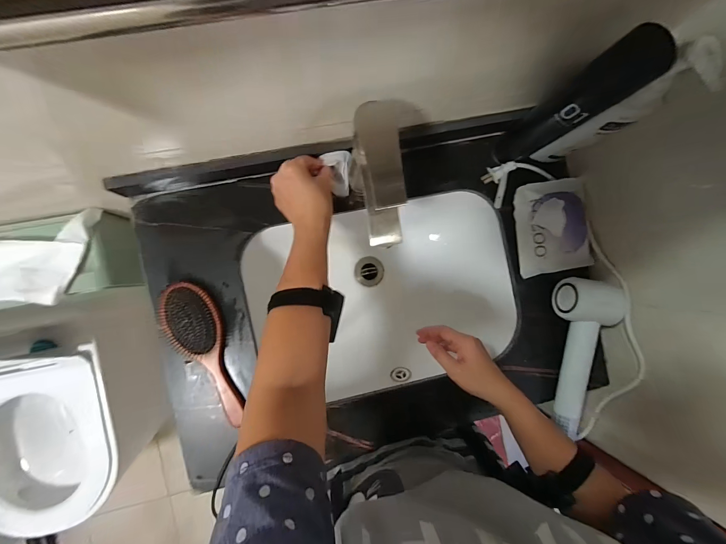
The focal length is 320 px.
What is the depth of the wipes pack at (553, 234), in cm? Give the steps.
Opposite edges: (542, 182), (557, 272)
Physical size ≈ 14.4 cm
Size in pixels = sqrt((557 - 542)^2 + (272 - 182)^2) = 91 px
Distance from the camera = focal length * physical size / size in pixels = 320 * 14.4 / 91 = 50.6 cm
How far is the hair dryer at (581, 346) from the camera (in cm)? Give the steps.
Opposite edges: (613, 285), (557, 423)
Physical size ≈ 23.2 cm
Size in pixels = sqrt((613 - 557)^2 + (423 - 285)^2) = 149 px
Distance from the camera = focal length * physical size / size in pixels = 320 * 23.2 / 149 = 49.8 cm
